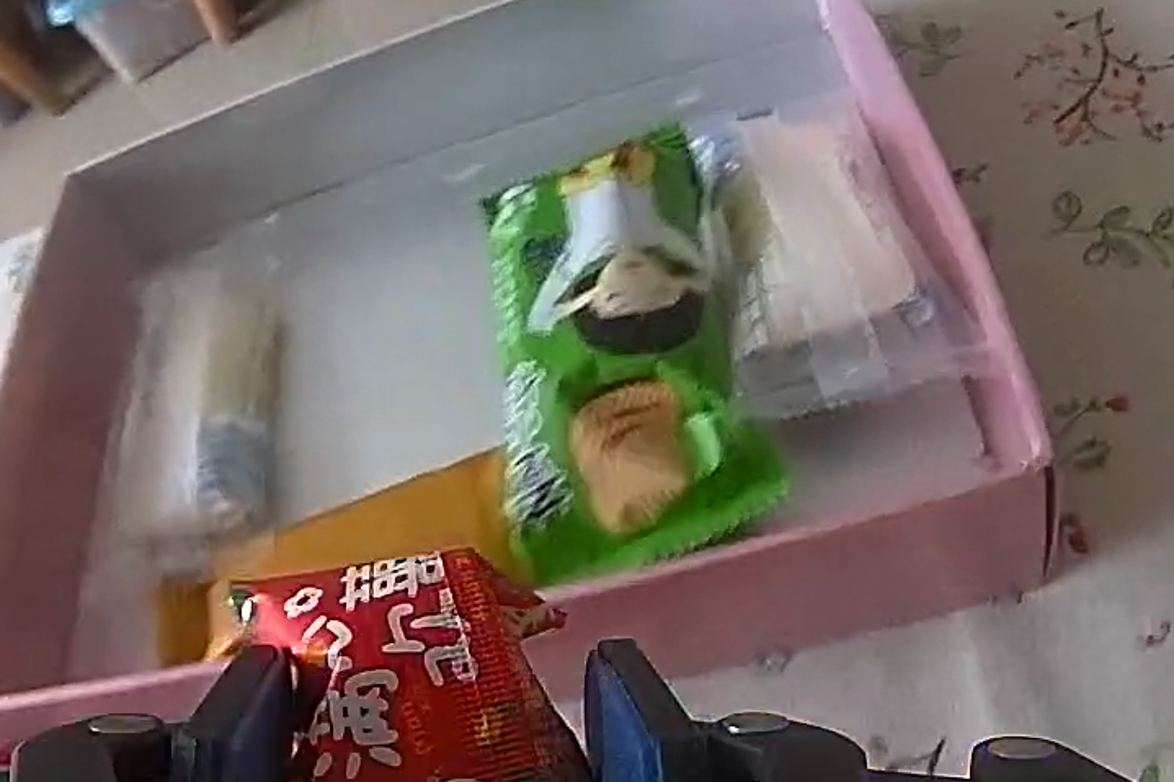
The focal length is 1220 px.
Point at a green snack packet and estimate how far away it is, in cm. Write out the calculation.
Position in the image: (635, 462)
Endpoints: (506, 385), (727, 325)
Size in pixels = sqrt((727 - 506)^2 + (385 - 325)^2) = 229 px
Real size ≈ 4.7 cm
Distance = focal length * real size / size in pixels = 1220 * 4.7 / 229 = 25.0 cm
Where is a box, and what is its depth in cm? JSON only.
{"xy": [926, 506], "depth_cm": 19.7}
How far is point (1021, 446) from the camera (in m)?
0.203
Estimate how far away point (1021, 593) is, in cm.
22.2
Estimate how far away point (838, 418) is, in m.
0.247
